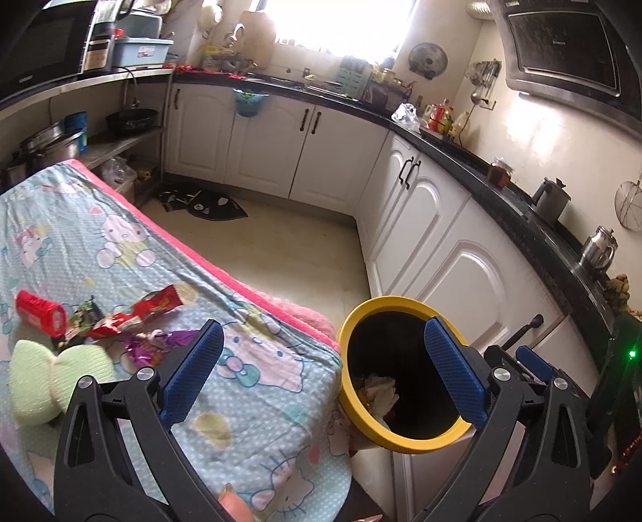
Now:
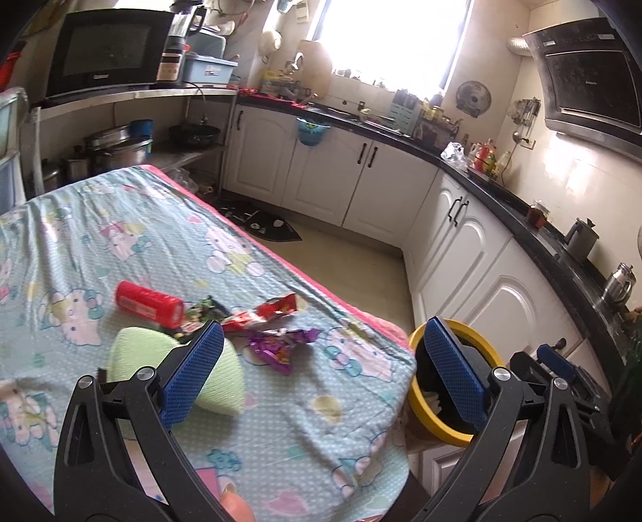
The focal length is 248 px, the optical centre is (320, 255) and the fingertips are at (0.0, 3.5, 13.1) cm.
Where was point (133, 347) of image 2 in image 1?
[18, 361]
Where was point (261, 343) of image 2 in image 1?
[137, 349]
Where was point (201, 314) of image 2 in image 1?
[82, 318]
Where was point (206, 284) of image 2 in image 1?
[93, 283]
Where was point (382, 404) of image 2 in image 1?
[287, 423]
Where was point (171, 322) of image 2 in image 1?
[54, 330]
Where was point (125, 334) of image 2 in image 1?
[15, 348]
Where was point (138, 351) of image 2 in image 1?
[21, 366]
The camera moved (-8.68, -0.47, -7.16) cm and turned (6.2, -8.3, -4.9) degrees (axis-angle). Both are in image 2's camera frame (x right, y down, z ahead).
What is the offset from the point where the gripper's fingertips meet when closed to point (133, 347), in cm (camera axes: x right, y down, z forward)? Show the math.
Match in image 1: (18, 361)
Lens distortion: too large to triangulate
Estimated depth ≈ 16.2 cm
Right of the camera ≈ -16.6 cm
Down from the camera ≈ 8.1 cm
From the fingertips = (right, down, depth) − fingertips = (-16.6, 8.1, 16.2) − (0.0, 3.5, 13.1) = (-16.6, 4.6, 3.1) cm
Between the fingers? no
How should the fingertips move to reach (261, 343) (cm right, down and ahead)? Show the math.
Match in image 1: (137, 349)
Lens distortion: too large to triangulate
Estimated depth ≈ 25.4 cm
Right of the camera ≈ -6.5 cm
Down from the camera ≈ 9.6 cm
From the fingertips = (right, down, depth) − fingertips = (-6.5, 9.6, 25.4) − (0.0, 3.5, 13.1) = (-6.5, 6.1, 12.3) cm
Between the fingers? no
